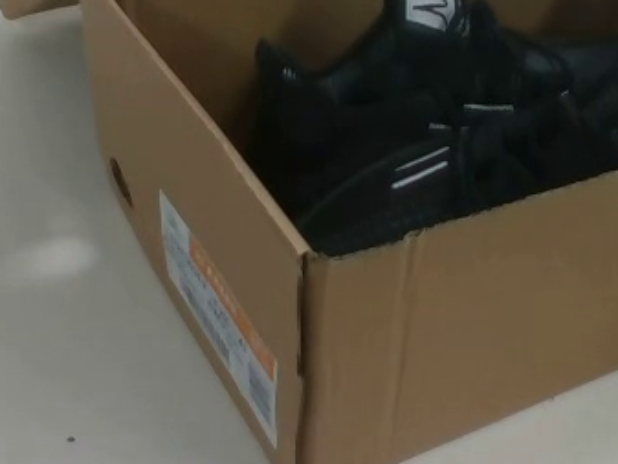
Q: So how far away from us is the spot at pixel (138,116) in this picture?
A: Approximately 45.0 cm.
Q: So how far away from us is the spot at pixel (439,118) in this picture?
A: Approximately 47.5 cm.
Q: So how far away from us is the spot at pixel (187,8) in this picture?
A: Approximately 51.1 cm.
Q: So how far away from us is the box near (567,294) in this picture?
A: Approximately 40.8 cm.
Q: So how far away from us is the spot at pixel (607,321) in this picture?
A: Approximately 43.6 cm.
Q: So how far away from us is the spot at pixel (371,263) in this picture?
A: Approximately 34.2 cm.
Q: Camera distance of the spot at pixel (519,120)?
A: Somewhere near 47.3 cm.
